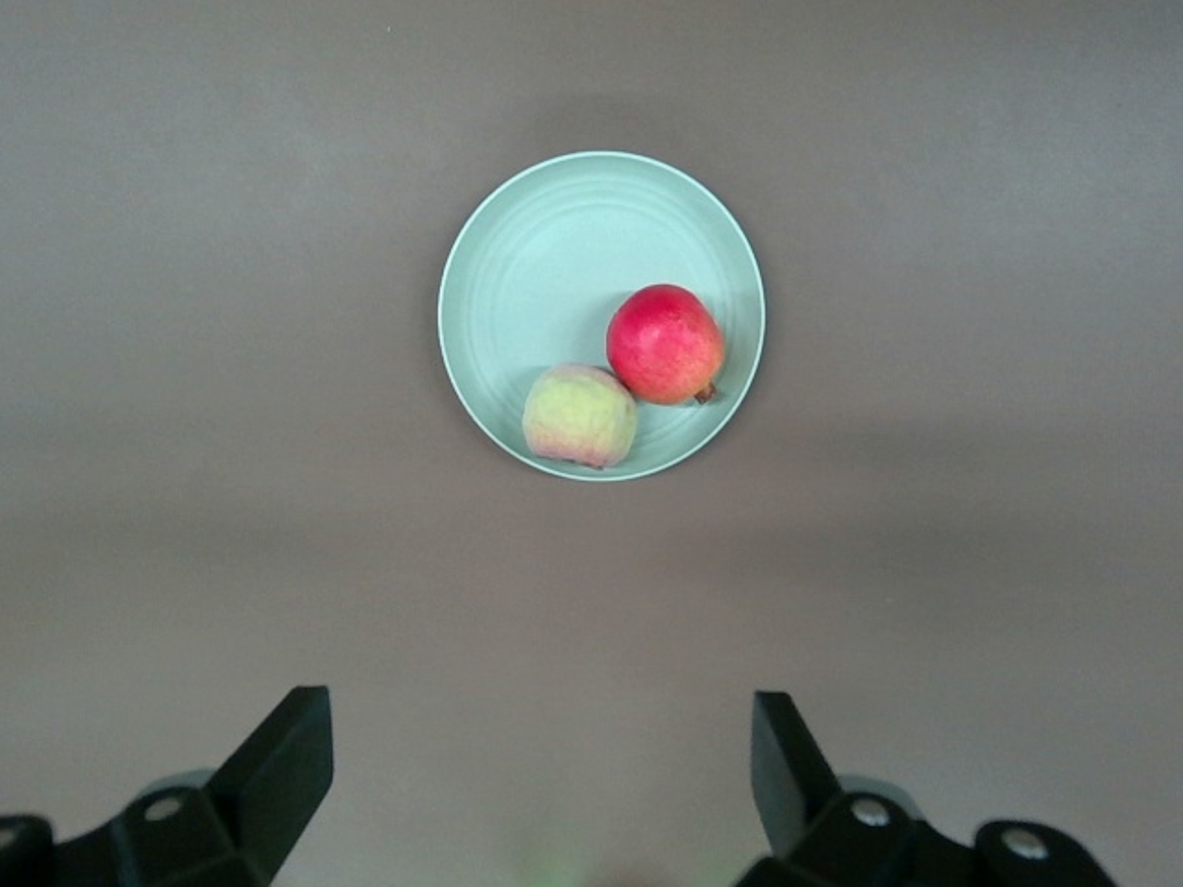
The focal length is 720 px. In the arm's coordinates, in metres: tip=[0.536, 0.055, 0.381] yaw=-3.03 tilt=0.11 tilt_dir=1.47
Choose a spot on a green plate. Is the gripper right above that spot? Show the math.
Green plate: pixel (585, 230)
Spot straight below the gripper: (585, 435)
Gap right in the picture ≈ 0.001 m
Gap up in the picture ≈ 0.133 m
Picture right, in the arm's axes = (cos(yaw), sin(yaw)) = (cos(-3.03), sin(-3.03)) = (-0.994, -0.111)
Picture up, in the arm's axes = (-sin(yaw), cos(yaw)) = (0.111, -0.994)
Move = gap right · picture right + gap up · picture up = 0.001 · (-0.994, -0.111) + 0.133 · (0.111, -0.994) = (0.014, -0.132) m
New position = tip + move = (0.536, 0.055) + (0.014, -0.132) = (0.550, -0.077) m
Distance to move = √(0.014² + (-0.132)²) = 0.133 m
Lined up (within 0.02 m)? 0.133 ≥ 0.02, so no
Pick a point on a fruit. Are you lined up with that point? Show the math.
Fruit: pixel (668, 346)
Spot straight below the gripper: (585, 435)
Gap right in the picture ≈ 0.054 m
Gap up in the picture ≈ 0.056 m
Picture right, in the arm's axes = (cos(yaw), sin(yaw)) = (cos(-3.03), sin(-3.03)) = (-0.994, -0.111)
Picture up, in the arm's axes = (-sin(yaw), cos(yaw)) = (0.111, -0.994)
Move = gap right · picture right + gap up · picture up = 0.054 · (-0.994, -0.111) + 0.056 · (0.111, -0.994) = (-0.047, -0.062) m
New position = tip + move = (0.536, 0.055) + (-0.047, -0.062) = (0.489, -0.007) m
Distance to move = √((-0.047)² + (-0.062)²) = 0.078 m
Lined up (within 0.02 m)? 0.078 ≥ 0.02, so no
